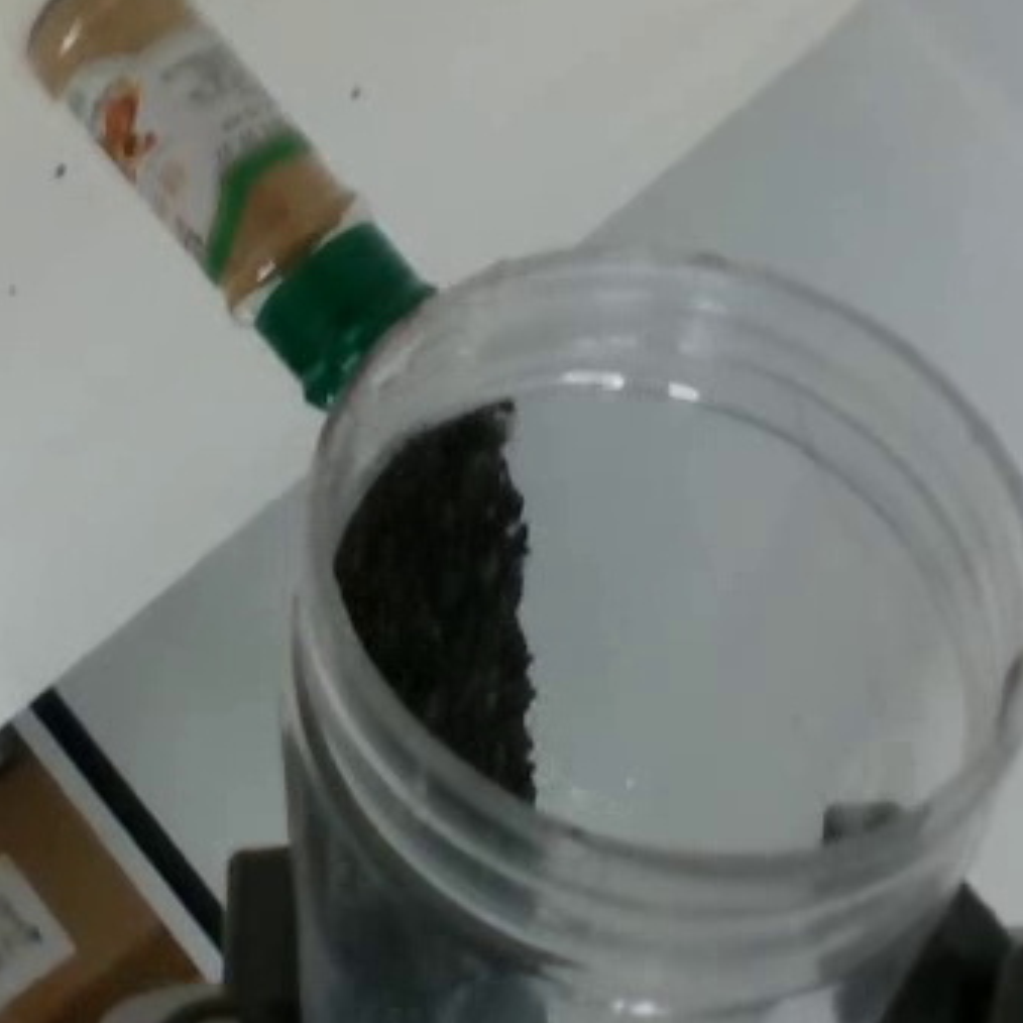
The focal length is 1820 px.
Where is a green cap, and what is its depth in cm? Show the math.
Location: (352, 292)
Endpoints: (288, 362), (397, 253)
Size in the image = √((397 - 288)² + (362 - 253)²) = 154 px
Physical size ≈ 3.1 cm
Depth = focal length · physical size / size in the image = 1820 · 3.1 / 154 = 36.6 cm
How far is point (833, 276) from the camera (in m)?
0.975
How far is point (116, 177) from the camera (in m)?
0.474
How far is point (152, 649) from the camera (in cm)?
117.3
